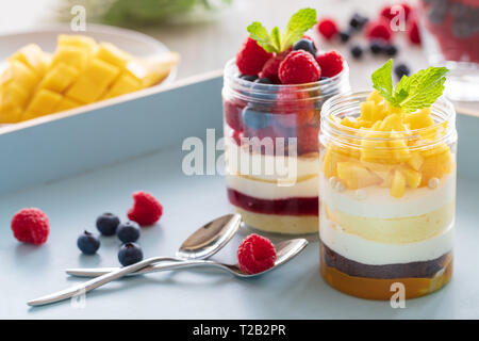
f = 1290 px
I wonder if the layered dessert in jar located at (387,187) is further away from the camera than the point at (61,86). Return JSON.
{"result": false}

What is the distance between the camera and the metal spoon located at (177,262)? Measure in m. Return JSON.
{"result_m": 0.667}

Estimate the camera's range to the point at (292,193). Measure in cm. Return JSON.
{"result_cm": 70.2}

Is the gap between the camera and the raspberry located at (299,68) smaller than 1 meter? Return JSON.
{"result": true}

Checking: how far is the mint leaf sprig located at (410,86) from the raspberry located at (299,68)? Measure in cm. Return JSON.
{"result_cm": 7.2}

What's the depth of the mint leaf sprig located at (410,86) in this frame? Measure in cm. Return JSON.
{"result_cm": 62.9}

